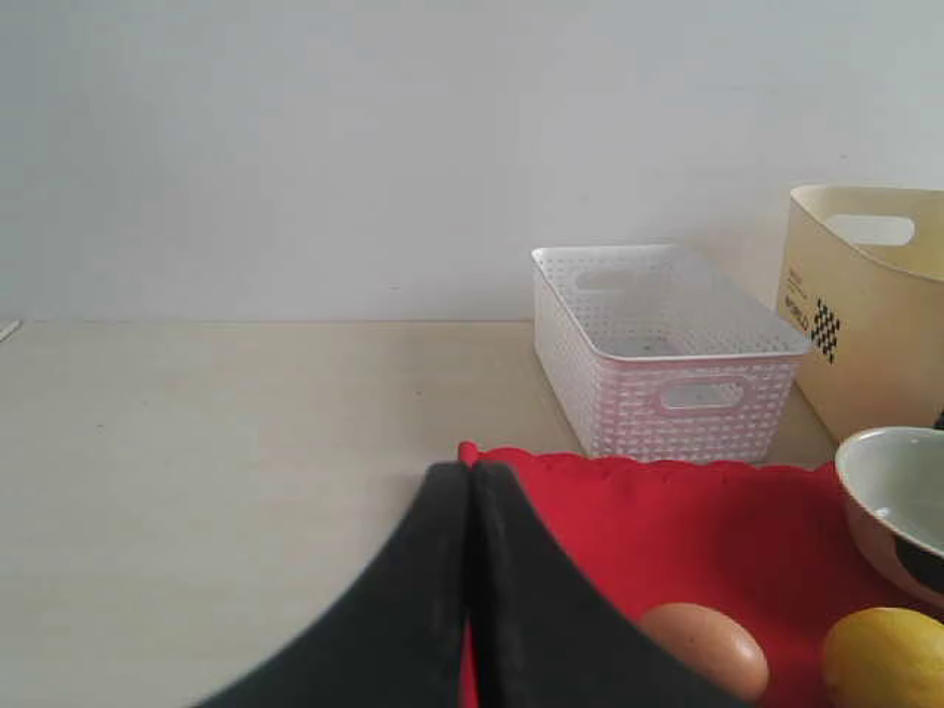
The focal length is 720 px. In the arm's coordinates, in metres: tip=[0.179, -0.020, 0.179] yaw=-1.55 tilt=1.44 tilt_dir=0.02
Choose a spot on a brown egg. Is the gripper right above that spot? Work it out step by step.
Brown egg: pixel (702, 637)
Where the gripper would land: below the image
Offset right in the image: about 0.096 m
Offset up in the image: about 0.116 m
Image right, in the arm's axes = (cos(yaw), sin(yaw)) = (cos(-1.55), sin(-1.55)) = (0.021, -1.000)
Image up, in the arm's axes = (-sin(yaw), cos(yaw)) = (1.000, 0.021)
Move = offset right * image right + offset up * image up = 0.096 * (0.021, -1.000) + 0.116 * (1.000, 0.021) = (0.118, -0.094) m
Goal = tip + move = (0.179, -0.020) + (0.118, -0.094) = (0.297, -0.114) m
Length of the move = sqrt(0.118^2 + (-0.094)^2) = 0.151 m
Lined up (within 0.02 m)? 0.151 >= 0.02, so no
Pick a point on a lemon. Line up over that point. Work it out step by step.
Lemon: pixel (882, 652)
Where the gripper would land: below the image
Offset right in the image: about 0.168 m
Offset up in the image: about 0.111 m
Image right, in the arm's axes = (cos(yaw), sin(yaw)) = (cos(-1.55), sin(-1.55)) = (0.021, -1.000)
Image up, in the arm's axes = (-sin(yaw), cos(yaw)) = (1.000, 0.021)
Move = offset right * image right + offset up * image up = 0.168 * (0.021, -1.000) + 0.111 * (1.000, 0.021) = (0.115, -0.166) m
Goal = tip + move = (0.179, -0.020) + (0.115, -0.166) = (0.294, -0.186) m
Length of the move = sqrt(0.115^2 + (-0.166)^2) = 0.202 m
Lined up before the move (within 0.02 m)? 0.202 >= 0.02, so no
